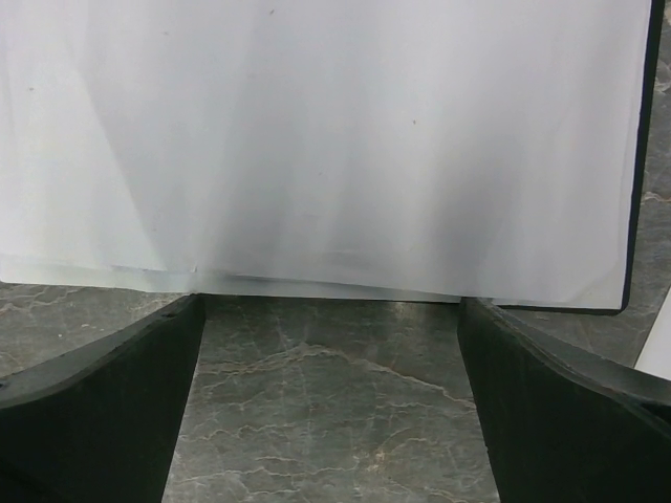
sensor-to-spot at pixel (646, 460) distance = 6.1 centimetres.
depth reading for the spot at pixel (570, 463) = 8.0 centimetres.
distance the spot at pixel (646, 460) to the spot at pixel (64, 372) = 9.6 centimetres.
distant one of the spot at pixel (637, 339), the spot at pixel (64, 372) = The spot at pixel (637, 339).
